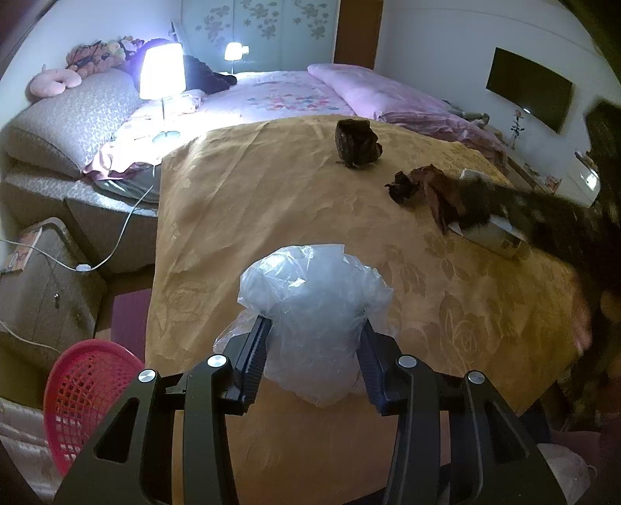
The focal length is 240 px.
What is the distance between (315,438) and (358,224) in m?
0.171

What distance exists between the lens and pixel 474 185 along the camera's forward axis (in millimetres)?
143

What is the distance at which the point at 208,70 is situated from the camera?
105.8cm

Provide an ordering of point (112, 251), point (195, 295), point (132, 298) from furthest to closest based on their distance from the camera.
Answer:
point (112, 251)
point (132, 298)
point (195, 295)

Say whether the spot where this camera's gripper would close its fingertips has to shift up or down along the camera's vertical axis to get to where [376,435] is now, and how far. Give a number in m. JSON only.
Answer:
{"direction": "down", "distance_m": 0.065}

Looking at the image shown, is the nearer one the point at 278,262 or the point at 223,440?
the point at 223,440

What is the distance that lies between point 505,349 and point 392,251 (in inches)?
5.38

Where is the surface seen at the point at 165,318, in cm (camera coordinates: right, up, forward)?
(-9.7, -4.0, 13.6)

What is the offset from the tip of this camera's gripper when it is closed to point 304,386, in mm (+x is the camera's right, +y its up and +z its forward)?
(-2, -26, -29)

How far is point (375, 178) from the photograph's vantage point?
10.40 inches

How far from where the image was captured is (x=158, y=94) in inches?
19.83

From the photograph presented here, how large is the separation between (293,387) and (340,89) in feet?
4.257

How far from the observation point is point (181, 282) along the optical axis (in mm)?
153

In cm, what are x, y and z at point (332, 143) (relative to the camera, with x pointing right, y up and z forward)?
(3.1, 16.1, 31.1)

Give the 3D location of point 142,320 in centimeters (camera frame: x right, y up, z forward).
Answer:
(-31.3, -11.6, 35.5)

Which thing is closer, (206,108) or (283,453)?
(283,453)

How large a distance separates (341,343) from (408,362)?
0.032 m

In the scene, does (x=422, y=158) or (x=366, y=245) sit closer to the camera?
(x=366, y=245)

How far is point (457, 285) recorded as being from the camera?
0.585ft

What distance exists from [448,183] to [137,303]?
0.535m

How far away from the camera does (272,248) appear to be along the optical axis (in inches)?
7.14

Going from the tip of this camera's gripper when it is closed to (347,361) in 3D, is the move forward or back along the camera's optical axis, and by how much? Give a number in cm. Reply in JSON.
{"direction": "back", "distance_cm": 3.0}

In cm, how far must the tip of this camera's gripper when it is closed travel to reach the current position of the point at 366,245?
9.1

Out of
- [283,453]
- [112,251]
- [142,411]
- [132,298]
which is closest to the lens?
[142,411]

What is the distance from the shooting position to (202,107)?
35.29 inches

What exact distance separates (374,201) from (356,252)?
0.251 feet

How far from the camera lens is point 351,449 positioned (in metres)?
0.098
